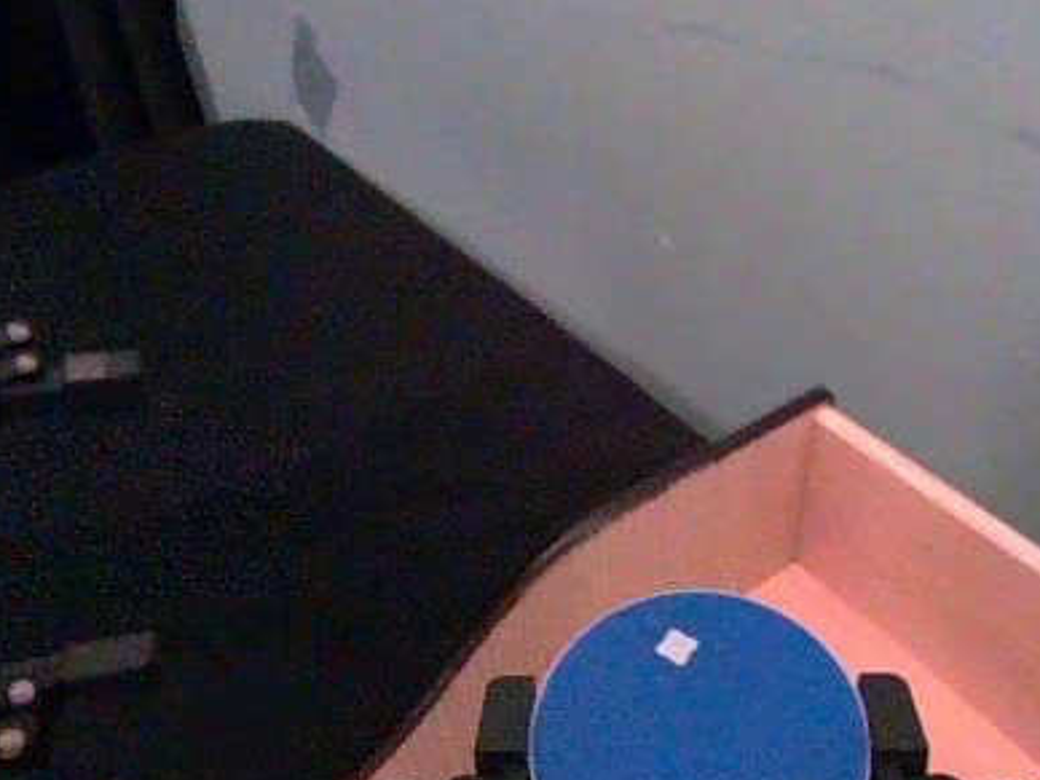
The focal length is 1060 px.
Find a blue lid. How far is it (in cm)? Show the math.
Location: (700, 746)
Edges: (529, 750), (867, 750)
Apparent span = 867 - 529 = 338 px
True span ≈ 4.5 cm
Distance = focal length · true span / apparent span = 1060 · 4.5 / 338 = 14.1 cm
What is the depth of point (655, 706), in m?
0.146
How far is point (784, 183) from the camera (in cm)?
37.2
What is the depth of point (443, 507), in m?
0.431
